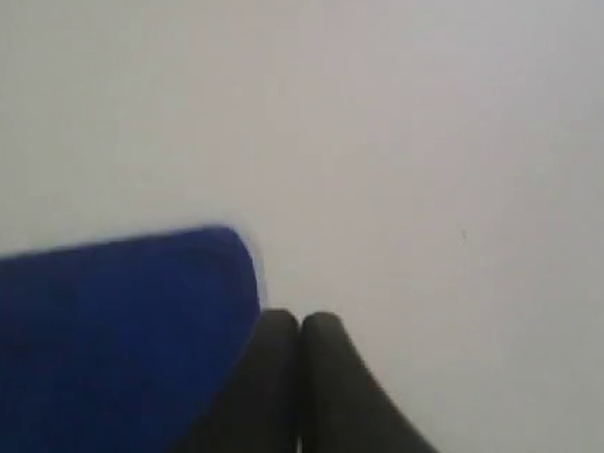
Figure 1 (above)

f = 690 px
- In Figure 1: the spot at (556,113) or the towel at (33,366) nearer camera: the towel at (33,366)
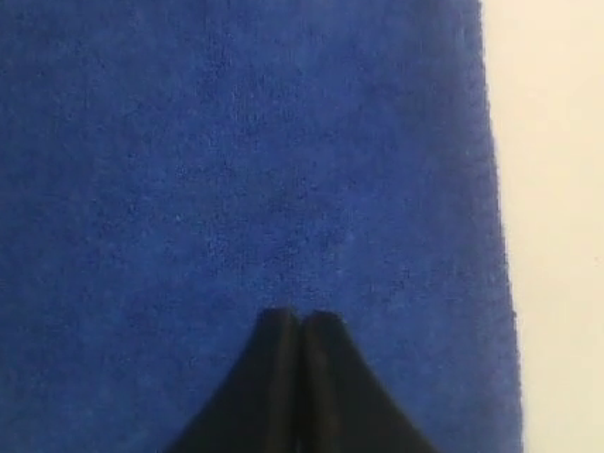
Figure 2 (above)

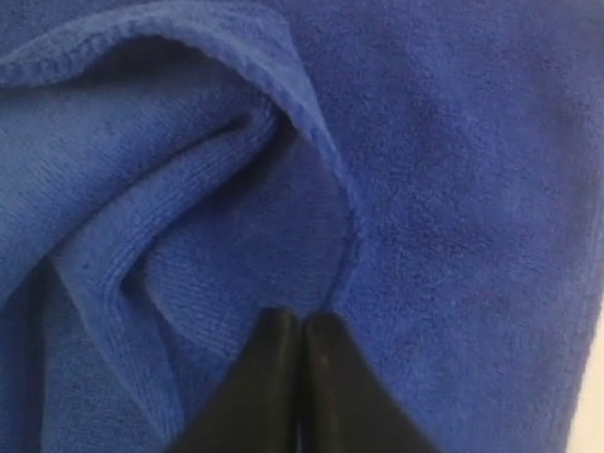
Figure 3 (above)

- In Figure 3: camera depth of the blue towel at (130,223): 17 centimetres
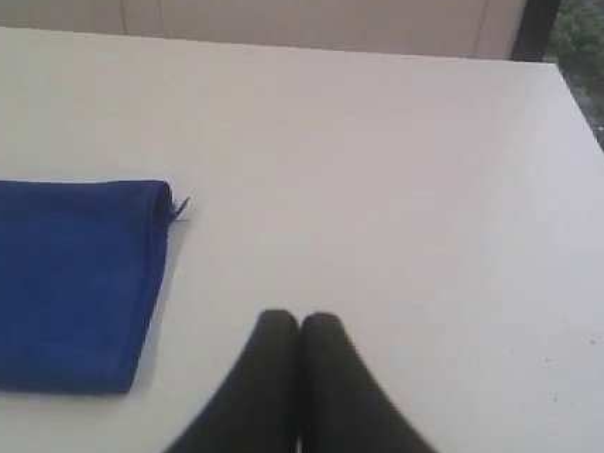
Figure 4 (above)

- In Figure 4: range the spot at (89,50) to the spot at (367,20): 33 centimetres
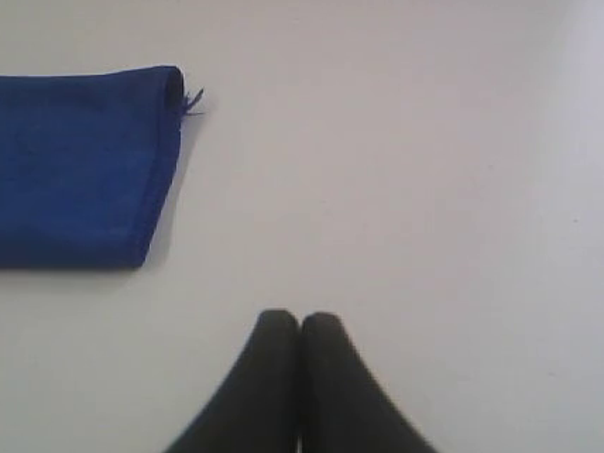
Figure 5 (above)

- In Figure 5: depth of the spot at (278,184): 42 centimetres
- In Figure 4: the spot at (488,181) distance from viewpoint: 59 centimetres
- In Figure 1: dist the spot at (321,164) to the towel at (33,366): 13 centimetres
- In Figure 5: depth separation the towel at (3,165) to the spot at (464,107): 9 centimetres
